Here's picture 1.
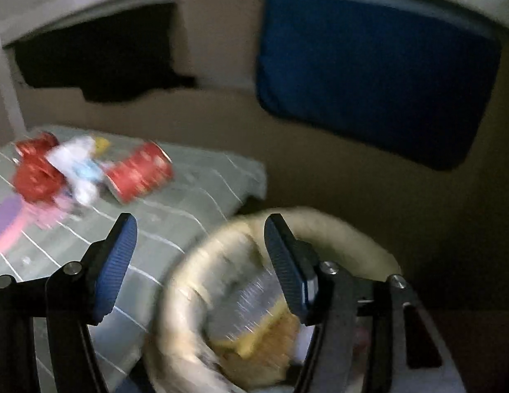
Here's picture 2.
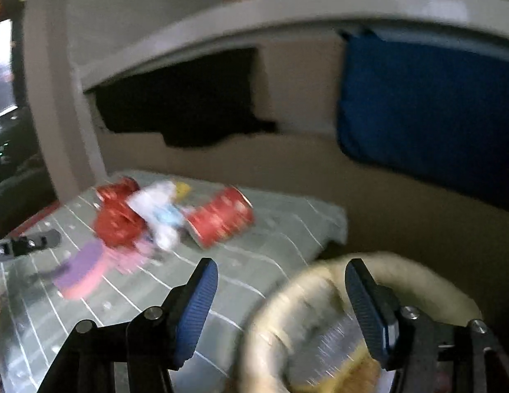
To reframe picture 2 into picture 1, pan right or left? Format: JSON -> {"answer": "right"}
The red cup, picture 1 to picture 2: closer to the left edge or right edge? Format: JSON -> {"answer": "right edge"}
